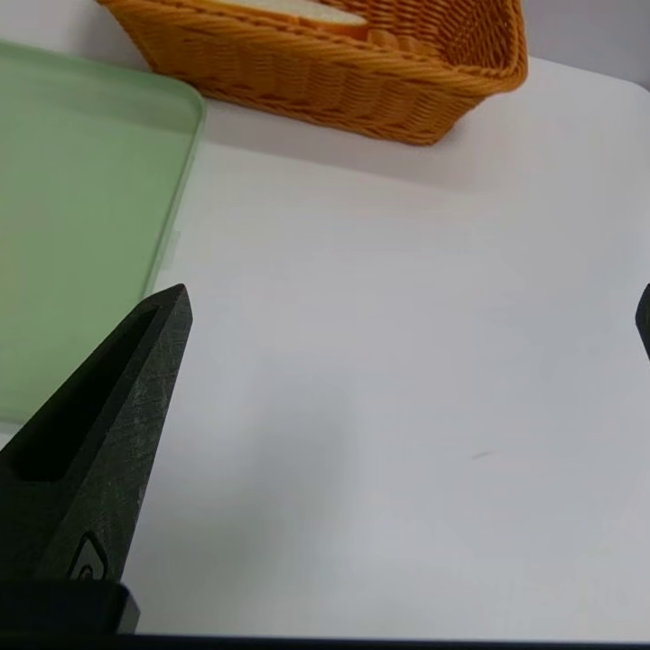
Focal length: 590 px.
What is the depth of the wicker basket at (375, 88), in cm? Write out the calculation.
True size ≈ 25.4 cm
Edge pixels: (158, 72), (525, 72)
Apparent size = 525 − 158 = 367 px
Distance = focal length × true size ÷ apparent size = 590 × 25.4 ÷ 367 = 40.8 cm
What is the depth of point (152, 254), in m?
0.35
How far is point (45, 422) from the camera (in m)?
0.08
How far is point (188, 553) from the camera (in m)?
0.27
